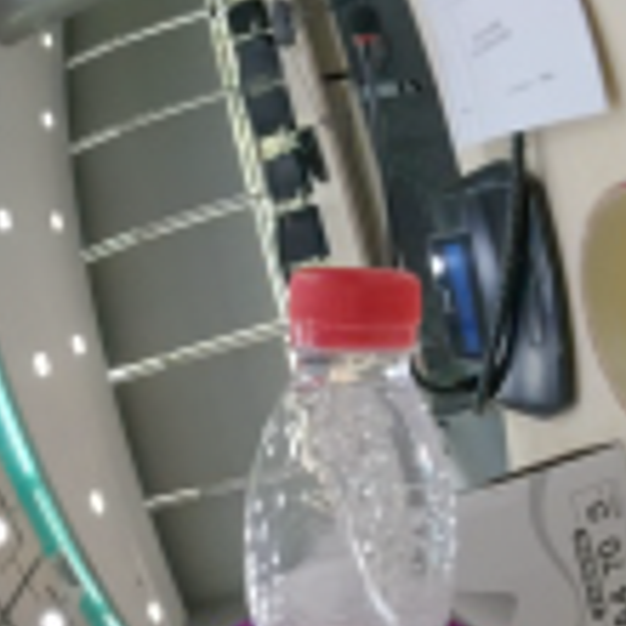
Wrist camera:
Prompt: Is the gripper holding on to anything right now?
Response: It seems to be holding a clear plastic bottle, though only small bits of purple show beside it at the bottom edge.

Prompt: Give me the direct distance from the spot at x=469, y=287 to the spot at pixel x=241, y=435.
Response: Roughly 471 cm

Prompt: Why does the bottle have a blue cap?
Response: The cap on the bottle is actually red, not blue.

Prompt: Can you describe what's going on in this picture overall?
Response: The view is turned sideways and shows what looks like a meeting room, with a row of dark chairs, panelled grey walls and small bright ceiling lights. A clear bottle is up close in front, and a pale table beside it holds a black device with a cable, some white paper and a printed box or sheet.

